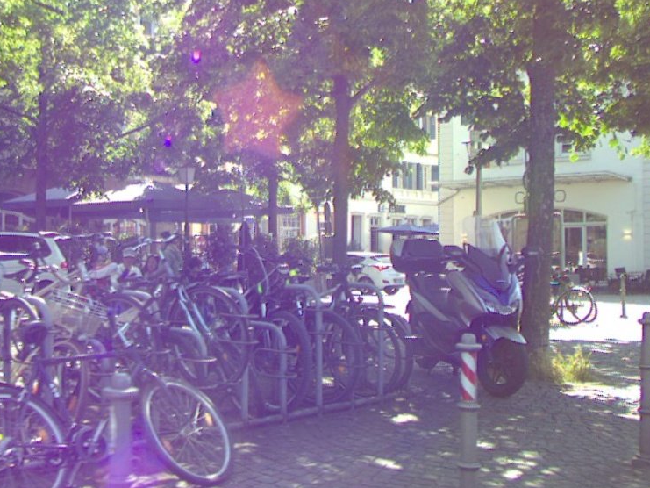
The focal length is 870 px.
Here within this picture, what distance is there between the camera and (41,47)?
36.3ft

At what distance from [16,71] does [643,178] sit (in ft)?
95.2

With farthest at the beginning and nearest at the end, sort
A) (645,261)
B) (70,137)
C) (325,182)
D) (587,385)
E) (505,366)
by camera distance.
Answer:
1. (645,261)
2. (70,137)
3. (325,182)
4. (587,385)
5. (505,366)

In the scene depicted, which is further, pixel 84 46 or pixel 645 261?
pixel 645 261

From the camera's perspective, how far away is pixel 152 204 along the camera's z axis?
71.0 feet

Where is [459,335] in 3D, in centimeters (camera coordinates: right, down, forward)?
(112, 77, 809)

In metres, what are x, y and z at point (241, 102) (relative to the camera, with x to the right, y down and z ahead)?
(-1.46, -2.36, 15.06)

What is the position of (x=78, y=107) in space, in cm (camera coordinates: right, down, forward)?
(-507, -274, 1741)

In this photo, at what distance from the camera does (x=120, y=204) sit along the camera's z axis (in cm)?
2218

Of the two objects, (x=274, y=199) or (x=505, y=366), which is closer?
(x=505, y=366)

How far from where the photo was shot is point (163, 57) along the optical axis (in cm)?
946

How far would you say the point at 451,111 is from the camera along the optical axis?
990 centimetres

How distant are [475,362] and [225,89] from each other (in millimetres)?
7163

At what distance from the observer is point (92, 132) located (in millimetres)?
17695

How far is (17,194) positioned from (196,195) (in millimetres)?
7384

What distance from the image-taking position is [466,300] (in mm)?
7971

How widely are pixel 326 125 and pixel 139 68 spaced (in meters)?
8.13

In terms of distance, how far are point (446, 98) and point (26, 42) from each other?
5.37 metres

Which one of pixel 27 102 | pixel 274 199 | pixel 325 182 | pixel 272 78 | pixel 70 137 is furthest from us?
pixel 274 199

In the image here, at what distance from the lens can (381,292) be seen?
7.10m

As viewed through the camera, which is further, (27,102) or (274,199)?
(274,199)

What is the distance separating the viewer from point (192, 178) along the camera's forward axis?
22613mm

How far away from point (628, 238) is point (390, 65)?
25650 mm
